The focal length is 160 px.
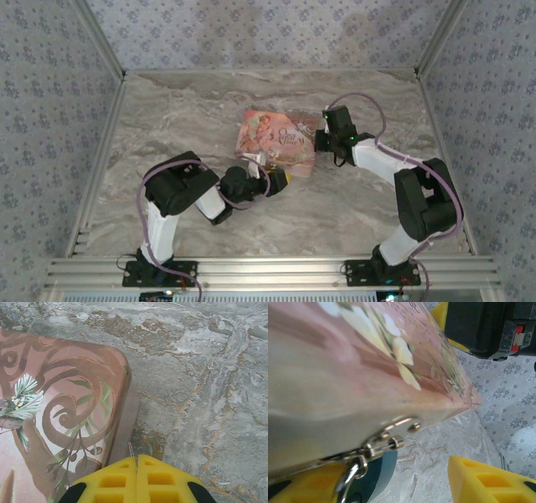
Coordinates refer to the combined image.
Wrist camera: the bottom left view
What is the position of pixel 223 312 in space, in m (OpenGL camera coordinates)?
(0.098, 0.100, -0.181)

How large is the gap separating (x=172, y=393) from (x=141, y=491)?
0.12 metres

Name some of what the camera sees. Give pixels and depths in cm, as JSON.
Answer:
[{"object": "key", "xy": [130, 448], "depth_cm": 16.1}]

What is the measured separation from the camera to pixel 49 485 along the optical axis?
0.08 metres

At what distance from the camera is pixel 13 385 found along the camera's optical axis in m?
0.10

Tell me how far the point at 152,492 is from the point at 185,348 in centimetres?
15.8

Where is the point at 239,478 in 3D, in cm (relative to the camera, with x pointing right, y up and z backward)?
(9.2, -6.7, -14.2)

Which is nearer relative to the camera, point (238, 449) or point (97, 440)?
point (97, 440)

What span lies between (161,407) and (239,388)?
0.257 feet

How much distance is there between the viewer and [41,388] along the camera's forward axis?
0.10 metres

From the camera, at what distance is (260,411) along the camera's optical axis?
0.15m

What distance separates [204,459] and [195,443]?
0.052ft

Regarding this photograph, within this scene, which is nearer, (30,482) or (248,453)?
(30,482)

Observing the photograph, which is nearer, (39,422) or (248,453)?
(39,422)

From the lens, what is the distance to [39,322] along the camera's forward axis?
218 millimetres

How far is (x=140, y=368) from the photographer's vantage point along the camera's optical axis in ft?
0.59

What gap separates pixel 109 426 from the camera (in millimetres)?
87

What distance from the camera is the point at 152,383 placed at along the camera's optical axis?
0.17 meters
